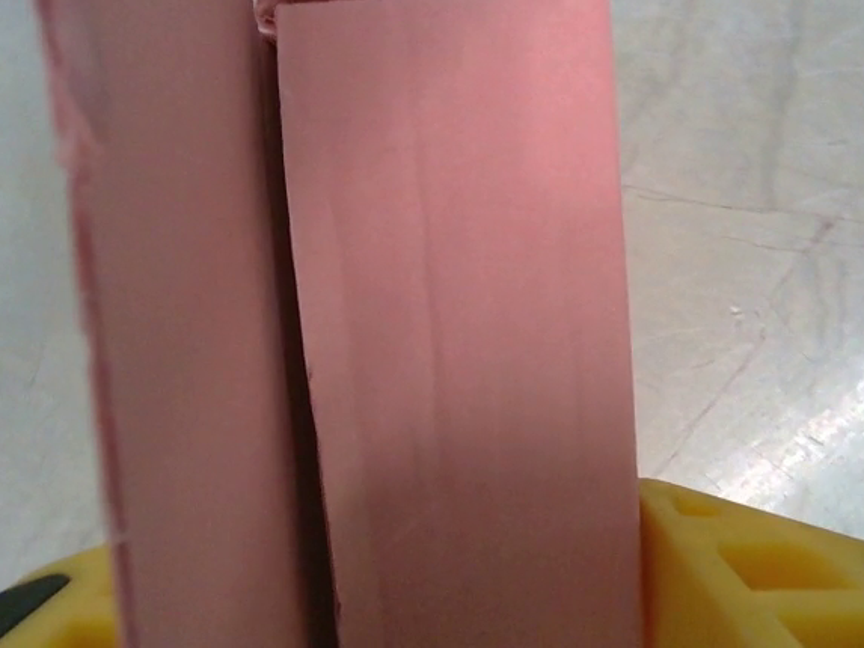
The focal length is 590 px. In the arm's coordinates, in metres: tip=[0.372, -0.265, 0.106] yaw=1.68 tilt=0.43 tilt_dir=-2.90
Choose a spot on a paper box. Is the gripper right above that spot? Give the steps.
Paper box: at (404, 287)
Spot straight below the gripper: (472, 512)
Error right in the image ≈ -0.006 m
Error up in the image ≈ 0.036 m
Image right, in the arm's axes = (cos(yaw), sin(yaw)) = (cos(1.68), sin(1.68)) = (-0.109, 0.994)
Image up, in the arm's axes = (-sin(yaw), cos(yaw)) = (-0.994, -0.109)
Move = error right × image right + error up × image up = -0.006 × (-0.109, 0.994) + 0.036 × (-0.994, -0.109) = (-0.035, -0.010) m
Target = tip + move = (0.372, -0.265) + (-0.035, -0.010) = (0.337, -0.275) m
Distance to move = √((-0.035)² + (-0.010)²) = 0.036 m
Lined up (within 0.02 m)? 0.036 ≥ 0.02, so no
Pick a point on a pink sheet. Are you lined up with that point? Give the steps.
Pink sheet: at (451, 124)
Spot straight below the gripper: (472, 512)
Error right in the image ≈ 0.000 m
Error up in the image ≈ 0.054 m
Image right, in the arm's axes = (cos(yaw), sin(yaw)) = (cos(1.68), sin(1.68)) = (-0.109, 0.994)
Image up, in the arm's axes = (-sin(yaw), cos(yaw)) = (-0.994, -0.109)
Move = error right × image right + error up × image up = 0.000 × (-0.109, 0.994) + 0.054 × (-0.994, -0.109) = (-0.054, -0.006) m
Target = tip + move = (0.372, -0.265) + (-0.054, -0.006) = (0.318, -0.271) m
Distance to move = √((-0.054)² + (-0.006)²) = 0.054 m
Lined up (within 0.02 m)? 0.054 ≥ 0.02, so no
